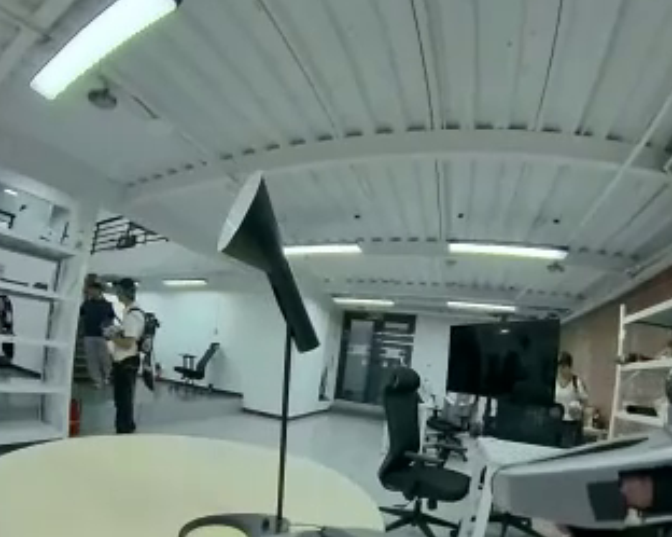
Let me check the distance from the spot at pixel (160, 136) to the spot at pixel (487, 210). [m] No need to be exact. 3.31 m
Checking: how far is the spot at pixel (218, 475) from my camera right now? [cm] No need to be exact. 76 cm
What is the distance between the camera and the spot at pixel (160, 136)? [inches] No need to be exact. 111 in
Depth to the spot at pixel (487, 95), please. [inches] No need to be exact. 83 in
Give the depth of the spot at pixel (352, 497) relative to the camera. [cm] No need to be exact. 72 cm
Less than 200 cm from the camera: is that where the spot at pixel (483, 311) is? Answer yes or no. no
